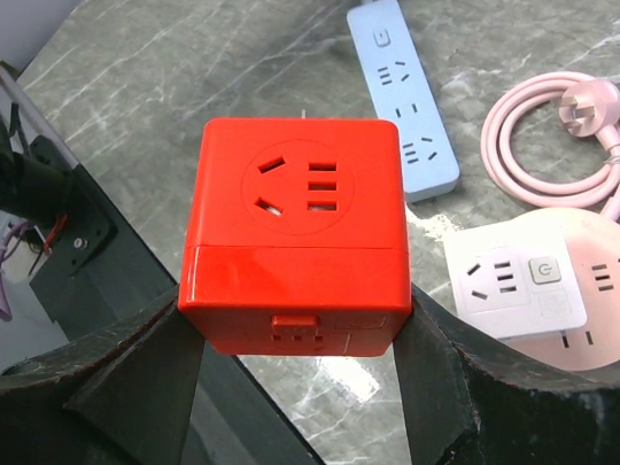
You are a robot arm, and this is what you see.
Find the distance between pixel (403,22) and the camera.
~0.37 metres
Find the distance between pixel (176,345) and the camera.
~0.12 metres
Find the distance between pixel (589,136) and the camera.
~0.32 metres
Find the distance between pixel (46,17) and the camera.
~0.65 metres
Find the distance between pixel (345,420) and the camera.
~0.33 metres
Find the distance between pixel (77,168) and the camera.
~0.52 metres
